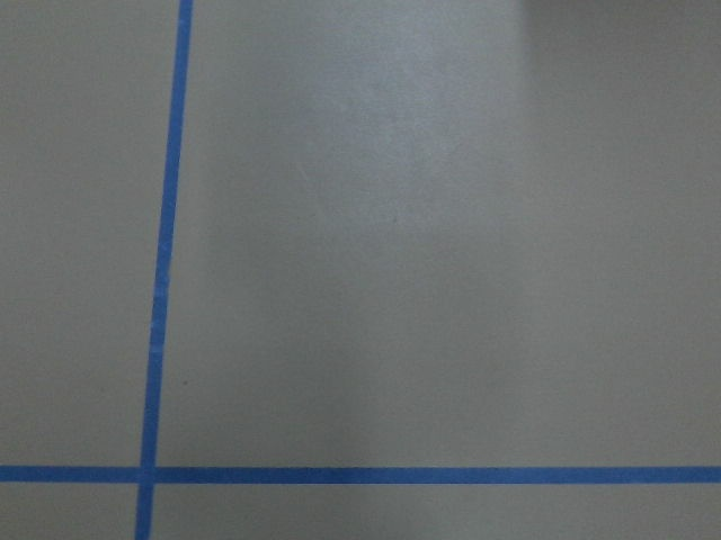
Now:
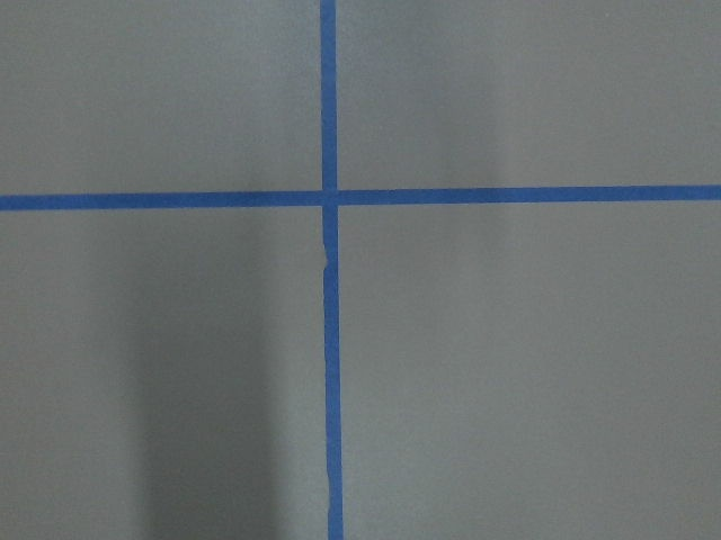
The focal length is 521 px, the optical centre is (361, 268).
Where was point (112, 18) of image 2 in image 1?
[548, 284]
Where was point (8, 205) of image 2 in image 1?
[450, 475]
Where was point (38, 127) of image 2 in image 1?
[479, 393]
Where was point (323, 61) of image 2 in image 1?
out of view
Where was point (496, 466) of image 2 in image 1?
out of view
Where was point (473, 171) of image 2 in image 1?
out of view
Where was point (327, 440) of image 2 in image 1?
out of view
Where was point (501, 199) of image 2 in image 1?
out of view
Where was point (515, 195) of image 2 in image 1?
out of view
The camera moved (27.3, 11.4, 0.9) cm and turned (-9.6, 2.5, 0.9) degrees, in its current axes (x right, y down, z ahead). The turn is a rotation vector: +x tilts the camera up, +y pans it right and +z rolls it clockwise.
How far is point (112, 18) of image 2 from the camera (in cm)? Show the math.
Same point in image 1: (548, 284)
Lens distortion: small
With the camera's turn undone = (548, 284) rotated by (9.6, -2.5, -0.9) degrees = (524, 194)
Parallax in x = 524 − 112 = 412 px
Pixels from centre = 524 − 361 = 163 px
Depth = (focal length × move right − pixels from centre × move ahead) / parallax = (521 × 27.3 − 163 × 0.9) / 412 = (14223.3 − 146.7) / 412 = 14076.6 / 412 = 34.2 cm
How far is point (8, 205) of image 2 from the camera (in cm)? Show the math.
Same point in image 1: (450, 475)
Lens distortion: small
With the camera's turn undone = (450, 475) rotated by (9.6, -2.5, -0.9) degrees = (425, 377)
Parallax in x = 425 − 8 = 417 px
Pixels from centre = 425 − 361 = 64 px
Depth = (focal length × move right − pixels from centre × move ahead) / parallax = (521 × 27.3 − 64 × 0.9) / 417 = (14223.3 − 57.6) / 417 = 14165.7 / 417 = 34.0 cm
